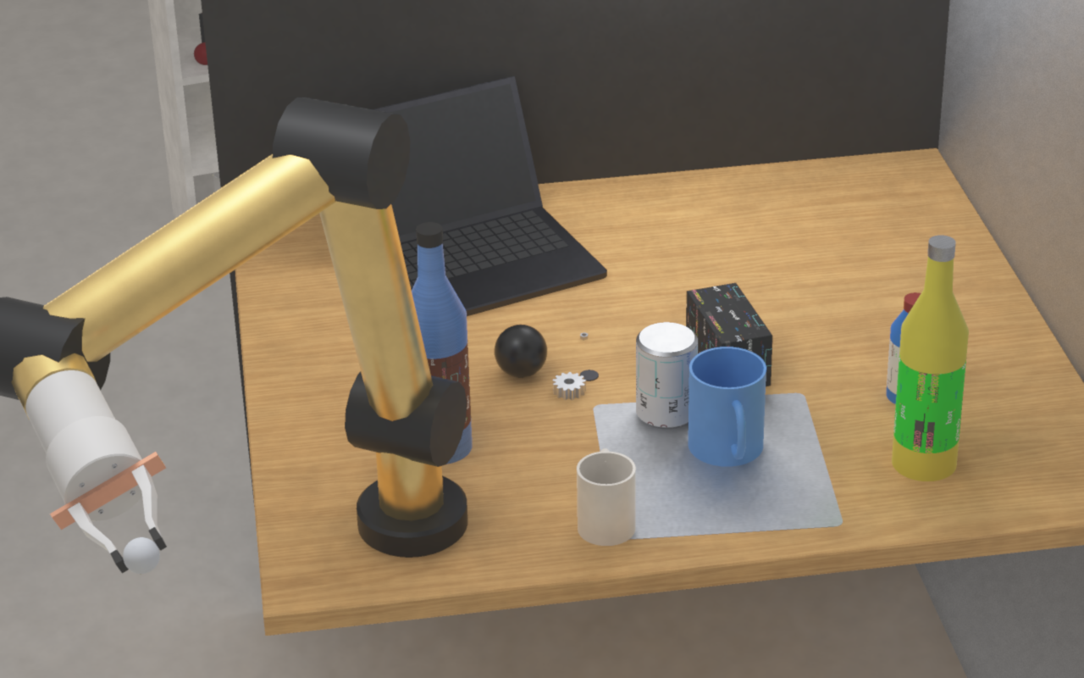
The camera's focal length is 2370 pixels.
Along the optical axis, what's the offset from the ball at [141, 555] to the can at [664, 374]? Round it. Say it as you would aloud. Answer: Seventy-one centimetres.
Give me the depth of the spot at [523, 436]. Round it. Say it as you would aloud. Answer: Two hundred eighty-six centimetres.
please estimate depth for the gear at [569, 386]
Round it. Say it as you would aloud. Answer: Two hundred ninety-three centimetres.
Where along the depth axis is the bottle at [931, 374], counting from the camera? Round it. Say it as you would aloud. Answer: Two hundred sixty-nine centimetres.
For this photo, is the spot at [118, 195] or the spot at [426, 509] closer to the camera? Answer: The spot at [426, 509].
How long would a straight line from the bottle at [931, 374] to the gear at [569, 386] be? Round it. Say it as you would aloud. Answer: Forty-seven centimetres.
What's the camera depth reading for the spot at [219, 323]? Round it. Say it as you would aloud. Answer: Four hundred forty-eight centimetres.
